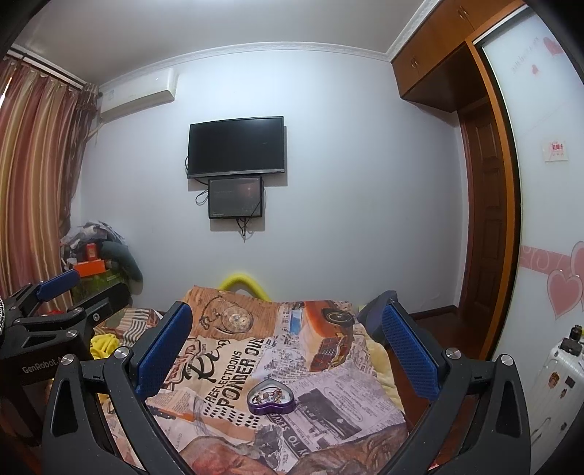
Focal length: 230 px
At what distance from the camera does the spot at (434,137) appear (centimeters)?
The depth is 158.1 centimeters.
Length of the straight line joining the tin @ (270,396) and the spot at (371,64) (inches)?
Looks like 94.3 inches.
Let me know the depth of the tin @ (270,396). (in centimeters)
About 40.8 centimeters.
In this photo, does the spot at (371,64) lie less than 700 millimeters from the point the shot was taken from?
no
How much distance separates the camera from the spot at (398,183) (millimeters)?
Estimated at 1628 millimeters.
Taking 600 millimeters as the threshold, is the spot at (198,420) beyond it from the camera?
no
